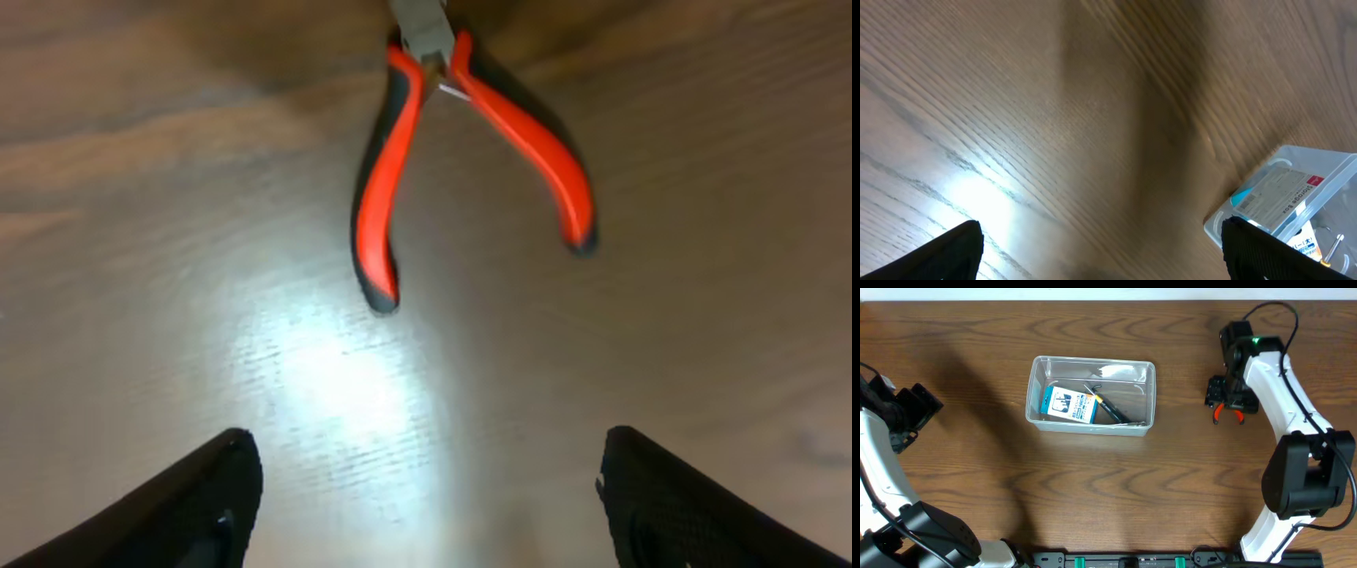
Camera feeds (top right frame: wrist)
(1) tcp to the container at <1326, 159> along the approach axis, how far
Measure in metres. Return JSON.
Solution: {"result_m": 0.166}
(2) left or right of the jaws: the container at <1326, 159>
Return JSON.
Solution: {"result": "right"}
